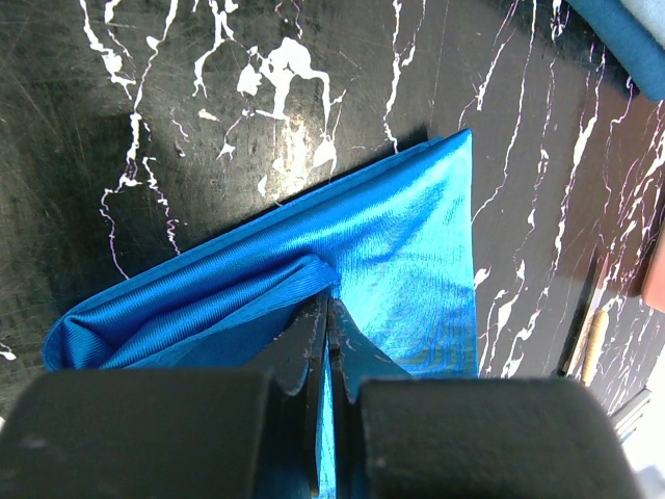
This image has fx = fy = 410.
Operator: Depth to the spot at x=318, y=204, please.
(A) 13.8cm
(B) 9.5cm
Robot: A
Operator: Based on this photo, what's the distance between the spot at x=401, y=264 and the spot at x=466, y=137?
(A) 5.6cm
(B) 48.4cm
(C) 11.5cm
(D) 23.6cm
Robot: A
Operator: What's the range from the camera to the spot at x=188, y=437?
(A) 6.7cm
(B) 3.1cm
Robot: B
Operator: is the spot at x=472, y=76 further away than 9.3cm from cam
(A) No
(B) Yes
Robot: B
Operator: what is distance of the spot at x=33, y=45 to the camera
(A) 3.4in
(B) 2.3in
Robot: A
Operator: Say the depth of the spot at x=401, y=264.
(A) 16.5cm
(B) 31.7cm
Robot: A
